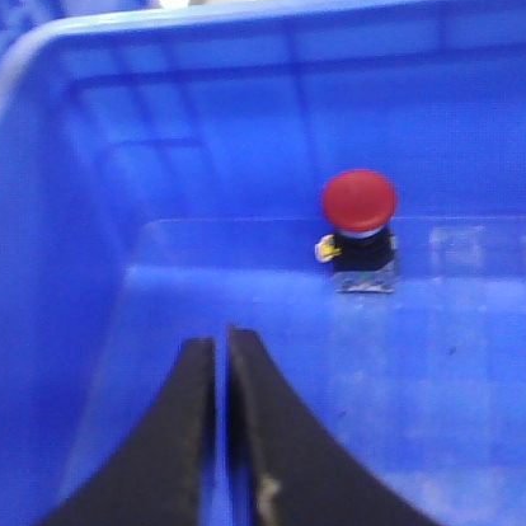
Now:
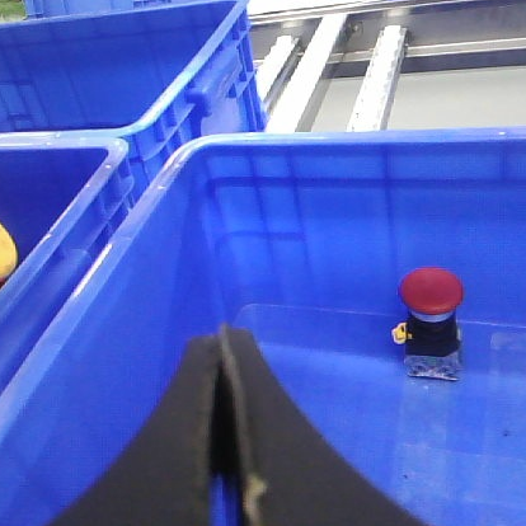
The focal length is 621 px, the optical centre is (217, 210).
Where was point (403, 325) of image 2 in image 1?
[329, 238]
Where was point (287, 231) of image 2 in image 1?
[181, 137]
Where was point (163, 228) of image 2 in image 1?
[6, 164]
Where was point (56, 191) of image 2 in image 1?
out of view
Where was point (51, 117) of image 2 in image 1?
out of view
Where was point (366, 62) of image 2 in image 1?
out of view
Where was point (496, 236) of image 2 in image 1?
[433, 120]
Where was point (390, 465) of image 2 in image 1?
[323, 404]
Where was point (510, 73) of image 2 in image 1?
out of view
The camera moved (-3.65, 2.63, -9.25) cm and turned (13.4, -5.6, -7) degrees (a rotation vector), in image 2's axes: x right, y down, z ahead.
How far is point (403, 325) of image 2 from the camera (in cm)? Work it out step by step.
Match in image 1: (329, 238)
Lens distortion: small
Corrected for the turn = (329, 238) rotated by (-13.4, 5.6, 7) degrees = (385, 409)
Shift in y = 409 - 325 = 84 px
Pixels from centre = 409 - 210 = 199 px
Depth = (focal length * move down - pixels from centre * move ahead) / shift = (621 * 2.63 - 199 * (-9.25)) / 84 = (1633.23 - (-1840.75)) / 84 = 3473.98 / 84 = 41.4 cm
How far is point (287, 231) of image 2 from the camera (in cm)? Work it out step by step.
Match in image 1: (181, 137)
Lens distortion: small
Corrected for the turn = (181, 137) rotated by (-13.4, 5.6, 7) degrees = (242, 283)
Shift in y = 283 - 231 = 52 px
Pixels from centre = 283 - 210 = 73 px
Depth = (focal length * move down - pixels from centre * move ahead) / shift = (621 * 2.63 - 73 * (-9.25)) / 52 = (1633.23 - (-675.25)) / 52 = 2308.48 / 52 = 44.4 cm
